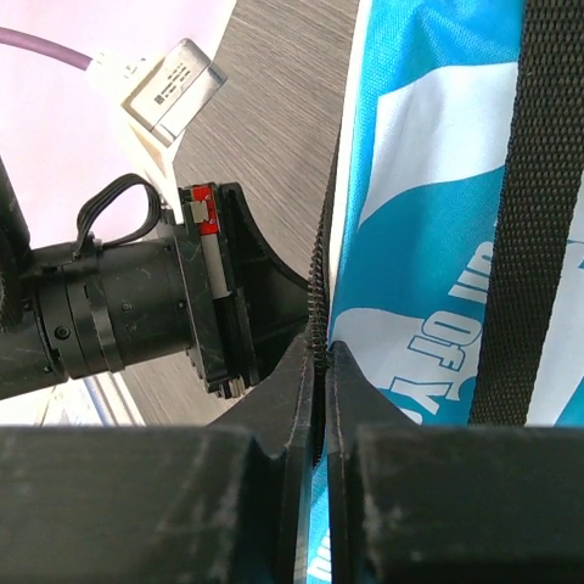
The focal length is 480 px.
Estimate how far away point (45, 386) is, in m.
0.20
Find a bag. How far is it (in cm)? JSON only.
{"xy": [431, 222], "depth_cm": 13.5}
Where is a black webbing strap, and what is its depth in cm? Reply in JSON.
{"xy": [566, 35], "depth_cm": 11.3}
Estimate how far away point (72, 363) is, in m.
0.20
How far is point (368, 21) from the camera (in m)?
0.10
